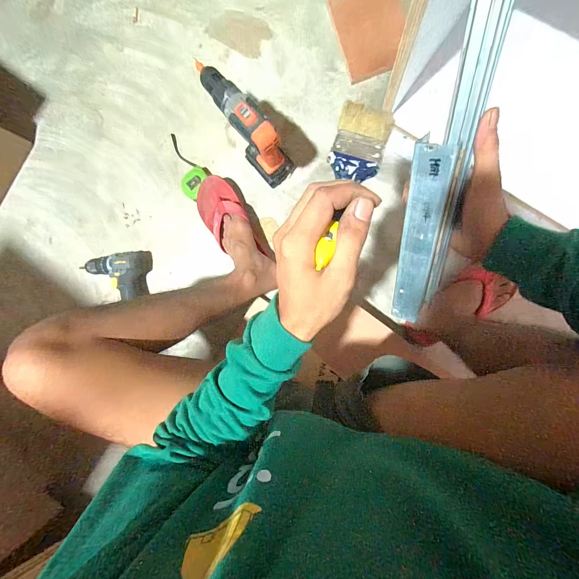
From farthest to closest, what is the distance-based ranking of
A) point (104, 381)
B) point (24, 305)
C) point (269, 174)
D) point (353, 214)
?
1. point (24, 305)
2. point (269, 174)
3. point (104, 381)
4. point (353, 214)

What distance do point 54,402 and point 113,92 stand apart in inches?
31.38

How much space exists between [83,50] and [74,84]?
0.306 ft

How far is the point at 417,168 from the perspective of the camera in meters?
0.315

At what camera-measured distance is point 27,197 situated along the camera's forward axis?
81.0cm

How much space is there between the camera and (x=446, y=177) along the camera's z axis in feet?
0.993

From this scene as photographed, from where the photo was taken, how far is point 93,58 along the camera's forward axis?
76.7 centimetres

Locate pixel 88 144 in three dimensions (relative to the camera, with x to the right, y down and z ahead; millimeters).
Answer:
(-546, -394, 785)

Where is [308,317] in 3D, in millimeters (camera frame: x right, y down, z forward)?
(16, 24, 250)

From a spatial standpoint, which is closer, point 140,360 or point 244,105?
point 140,360

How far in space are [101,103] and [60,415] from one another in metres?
0.804

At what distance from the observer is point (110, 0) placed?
752mm

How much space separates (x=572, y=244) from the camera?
0.266m

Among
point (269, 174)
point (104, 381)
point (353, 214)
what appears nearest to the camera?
point (353, 214)

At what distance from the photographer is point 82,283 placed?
0.777 metres

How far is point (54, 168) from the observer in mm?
795

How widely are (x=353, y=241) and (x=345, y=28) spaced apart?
0.718 meters

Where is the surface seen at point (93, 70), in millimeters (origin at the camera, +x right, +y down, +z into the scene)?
(-523, -585, 771)

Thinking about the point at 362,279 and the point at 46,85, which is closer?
the point at 362,279

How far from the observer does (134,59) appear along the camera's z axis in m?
0.751

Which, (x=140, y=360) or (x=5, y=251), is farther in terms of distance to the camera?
(x=5, y=251)

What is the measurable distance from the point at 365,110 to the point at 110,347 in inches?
17.37

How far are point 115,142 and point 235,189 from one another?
36.2 cm
